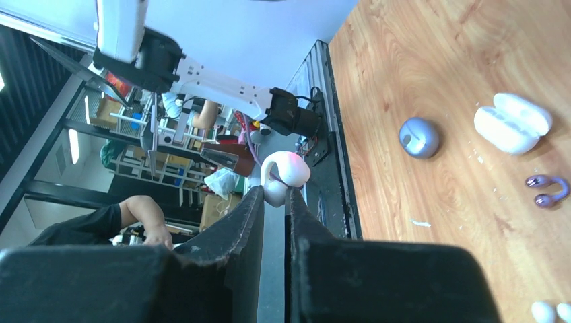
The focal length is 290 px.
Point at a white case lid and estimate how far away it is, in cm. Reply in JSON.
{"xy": [532, 114], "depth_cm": 26.9}
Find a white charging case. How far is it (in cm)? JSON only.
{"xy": [512, 124], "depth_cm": 27.8}
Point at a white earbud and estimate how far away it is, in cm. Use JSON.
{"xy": [294, 171], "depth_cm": 13.5}
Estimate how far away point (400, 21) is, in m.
0.52
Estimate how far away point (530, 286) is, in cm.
25.4
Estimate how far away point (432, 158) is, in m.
0.38
